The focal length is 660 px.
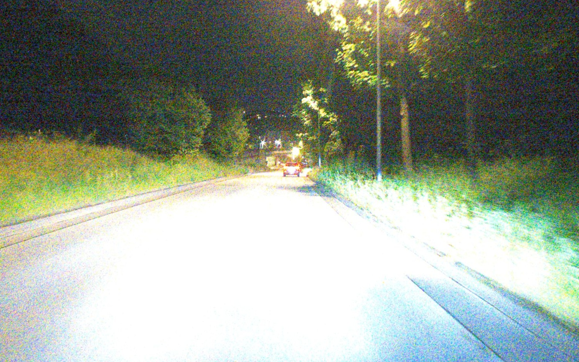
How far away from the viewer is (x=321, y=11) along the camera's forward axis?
2429cm

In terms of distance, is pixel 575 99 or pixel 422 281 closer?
pixel 422 281

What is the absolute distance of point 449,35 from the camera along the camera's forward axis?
15341 millimetres

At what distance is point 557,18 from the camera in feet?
68.8

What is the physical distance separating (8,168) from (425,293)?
14.3 meters

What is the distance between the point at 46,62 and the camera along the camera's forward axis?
54.2 meters

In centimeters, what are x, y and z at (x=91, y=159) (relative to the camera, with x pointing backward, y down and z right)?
(-2605, -81, -780)

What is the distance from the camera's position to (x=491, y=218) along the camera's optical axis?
30.5 ft

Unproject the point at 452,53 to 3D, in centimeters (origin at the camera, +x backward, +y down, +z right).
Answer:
(-1653, -305, 410)

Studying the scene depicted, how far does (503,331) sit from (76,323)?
3.95m

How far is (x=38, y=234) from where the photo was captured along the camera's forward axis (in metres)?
13.4

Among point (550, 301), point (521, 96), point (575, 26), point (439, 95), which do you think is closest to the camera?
point (550, 301)

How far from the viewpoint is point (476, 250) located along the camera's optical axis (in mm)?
8763

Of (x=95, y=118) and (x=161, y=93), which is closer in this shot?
(x=161, y=93)

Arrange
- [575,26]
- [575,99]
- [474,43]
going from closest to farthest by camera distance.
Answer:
[474,43]
[575,26]
[575,99]

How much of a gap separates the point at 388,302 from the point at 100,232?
322 inches

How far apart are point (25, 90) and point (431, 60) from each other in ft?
160

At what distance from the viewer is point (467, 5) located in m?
16.3

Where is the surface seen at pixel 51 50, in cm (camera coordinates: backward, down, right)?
(-5515, -1039, -1998)

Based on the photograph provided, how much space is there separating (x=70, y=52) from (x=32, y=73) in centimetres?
396

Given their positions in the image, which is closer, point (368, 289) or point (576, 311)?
point (576, 311)

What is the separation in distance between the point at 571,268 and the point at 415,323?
1.52m

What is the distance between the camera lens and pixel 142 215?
18.2 meters
